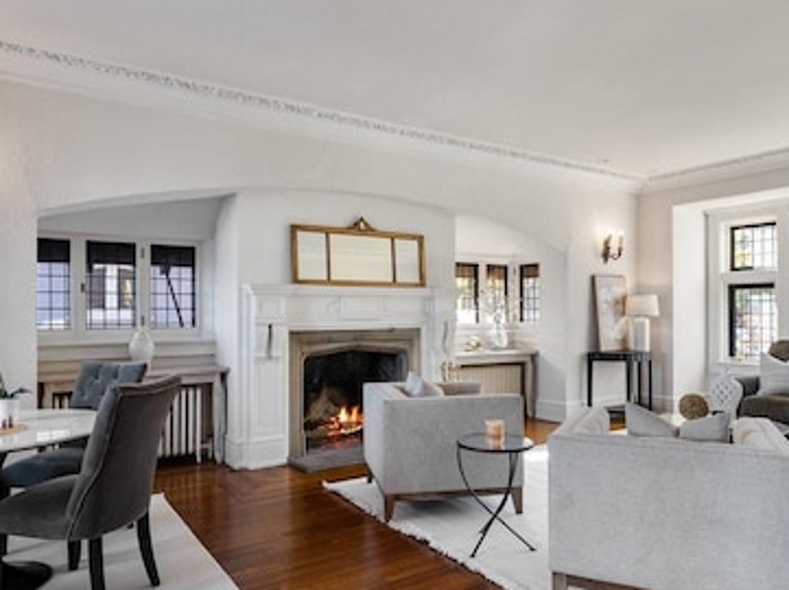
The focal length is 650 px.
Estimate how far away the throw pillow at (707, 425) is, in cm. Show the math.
Endpoints: (679, 426), (730, 430)
Physical span ≈ 20.4 cm
Span in pixels = √((730 − 679)² + (430 − 426)²) = 51 px
Distance from the camera = focal length × physical span ÷ span in pixels = 650 × 20.4 ÷ 51 = 260.0 cm
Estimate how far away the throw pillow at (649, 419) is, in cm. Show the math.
Endpoints: (625, 427), (676, 429)
Physical span ≈ 20.9 cm
Span in pixels = √((676 − 625)² + (429 − 427)²) = 51 px
Distance from the camera = focal length × physical span ÷ span in pixels = 650 × 20.9 ÷ 51 = 266.4 cm
